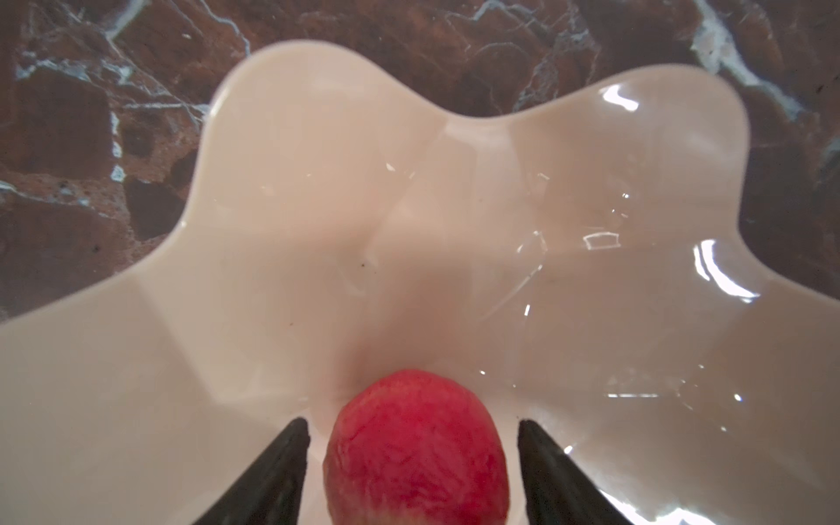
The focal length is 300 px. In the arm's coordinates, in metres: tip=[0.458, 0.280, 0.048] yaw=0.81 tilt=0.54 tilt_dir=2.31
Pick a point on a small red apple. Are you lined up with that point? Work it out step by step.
Small red apple: pixel (415, 467)
Going straight down, the gripper lands at: (405, 433)
Gap right in the picture ≈ 0.001 m
Gap up in the picture ≈ 0.003 m
Picture right, in the arm's axes = (cos(yaw), sin(yaw)) = (cos(0.81), sin(0.81)) = (0.689, 0.724)
Picture up, in the arm's axes = (-sin(yaw), cos(yaw)) = (-0.724, 0.689)
Move = gap right · picture right + gap up · picture up = 0.001 · (0.689, 0.724) + 0.003 · (-0.724, 0.689) = (-0.001, 0.003) m
Goal = tip + move = (0.458, 0.280) + (-0.001, 0.003) = (0.457, 0.283) m
Length of the move = √((-0.001)² + 0.003²) = 0.003 m
Lined up (within 0.02 m)? 0.003 < 0.02, so yes
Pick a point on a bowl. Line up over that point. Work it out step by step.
Bowl: pixel (523, 254)
Going straight down, the gripper lands at: (405, 433)
Gap right in the picture ≈ 0.041 m
Gap up in the picture ≈ 0.054 m
Picture right, in the arm's axes = (cos(yaw), sin(yaw)) = (cos(0.81), sin(0.81)) = (0.689, 0.724)
Picture up, in the arm's axes = (-sin(yaw), cos(yaw)) = (-0.724, 0.689)
Move = gap right · picture right + gap up · picture up = 0.041 · (0.689, 0.724) + 0.054 · (-0.724, 0.689) = (-0.011, 0.067) m
Goal = tip + move = (0.458, 0.280) + (-0.011, 0.067) = (0.447, 0.347) m
Length of the move = √((-0.011)² + 0.067²) = 0.068 m
Lined up before moving (within 0.02 m)? 0.068 ≥ 0.02, so no
